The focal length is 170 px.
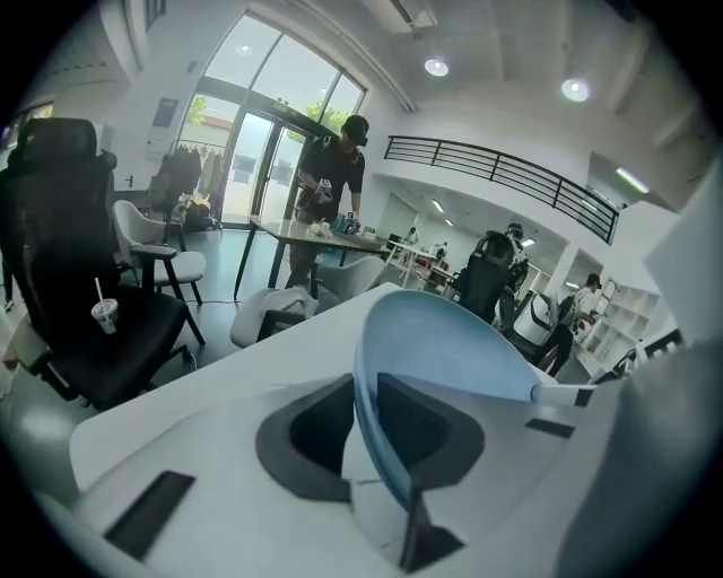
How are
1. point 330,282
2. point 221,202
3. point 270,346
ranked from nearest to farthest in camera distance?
point 270,346 → point 330,282 → point 221,202

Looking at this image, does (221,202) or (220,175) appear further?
(221,202)

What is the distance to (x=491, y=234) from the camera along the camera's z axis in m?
0.816

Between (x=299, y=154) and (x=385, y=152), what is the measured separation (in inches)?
102.10

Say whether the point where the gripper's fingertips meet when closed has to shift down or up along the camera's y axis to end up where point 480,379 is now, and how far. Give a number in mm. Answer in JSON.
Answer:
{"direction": "down", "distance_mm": 33}

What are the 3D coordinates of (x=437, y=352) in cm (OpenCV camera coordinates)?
(7.1, 5.7, 14.7)

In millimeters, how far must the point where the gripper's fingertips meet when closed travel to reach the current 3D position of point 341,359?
126

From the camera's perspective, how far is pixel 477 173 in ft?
9.744

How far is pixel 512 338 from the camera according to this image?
2.412 meters

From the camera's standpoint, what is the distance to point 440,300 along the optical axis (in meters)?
0.165

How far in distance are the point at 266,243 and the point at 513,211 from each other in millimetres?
4896

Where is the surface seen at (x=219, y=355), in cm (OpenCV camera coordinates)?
(-84.2, 37.6, 80.7)

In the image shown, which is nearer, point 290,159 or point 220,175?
point 220,175

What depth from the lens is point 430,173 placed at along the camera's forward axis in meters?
3.479

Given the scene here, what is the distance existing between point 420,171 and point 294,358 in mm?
4876

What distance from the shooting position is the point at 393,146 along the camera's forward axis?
4.001 m

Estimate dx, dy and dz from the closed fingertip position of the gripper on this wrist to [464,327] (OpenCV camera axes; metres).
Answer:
(0.099, -0.016, 0.050)

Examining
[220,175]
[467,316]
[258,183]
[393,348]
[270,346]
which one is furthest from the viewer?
[258,183]

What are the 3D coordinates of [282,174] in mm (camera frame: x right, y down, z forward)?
(-1686, -2531, 3047)

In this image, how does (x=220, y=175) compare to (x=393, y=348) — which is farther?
(x=220, y=175)

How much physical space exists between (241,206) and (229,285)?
240.3 centimetres

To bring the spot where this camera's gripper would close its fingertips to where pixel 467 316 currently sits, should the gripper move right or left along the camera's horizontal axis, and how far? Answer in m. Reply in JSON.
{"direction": "right", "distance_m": 0.103}

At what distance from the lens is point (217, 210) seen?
234.3cm

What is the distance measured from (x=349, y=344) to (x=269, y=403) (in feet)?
0.457

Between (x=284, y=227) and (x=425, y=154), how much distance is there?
4.620m

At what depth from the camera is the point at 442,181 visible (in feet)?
11.014

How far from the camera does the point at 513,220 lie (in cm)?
303.7
